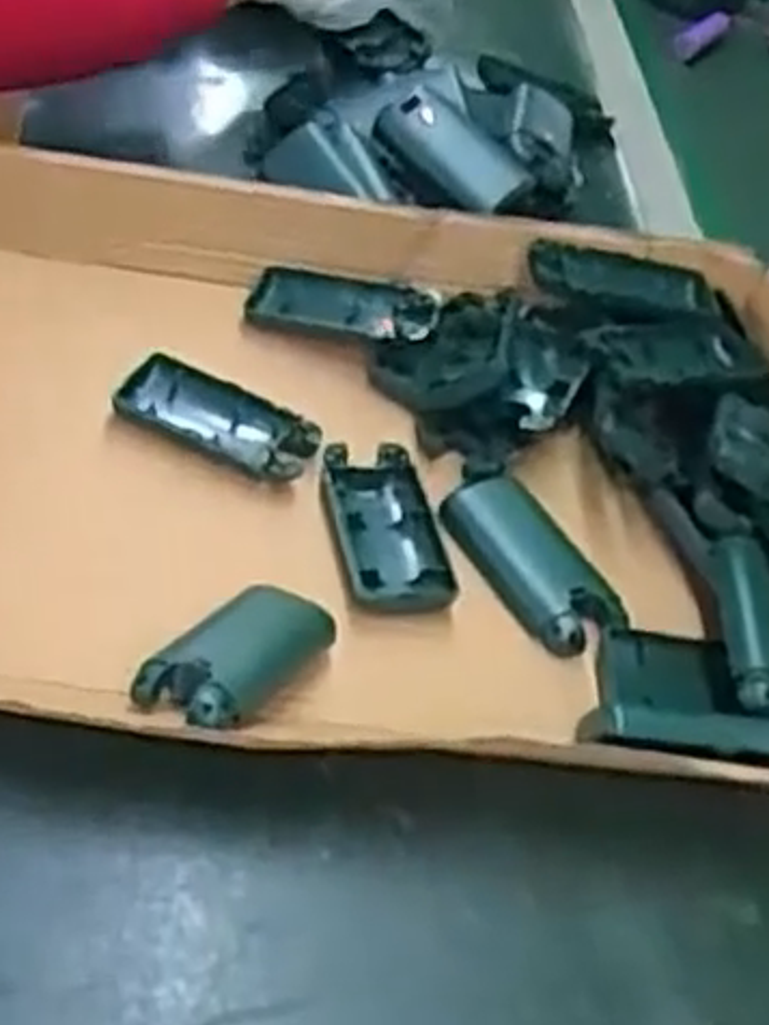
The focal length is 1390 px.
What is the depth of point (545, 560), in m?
0.595
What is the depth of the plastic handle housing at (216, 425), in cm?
64.9
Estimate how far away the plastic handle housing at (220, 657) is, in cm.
53.1
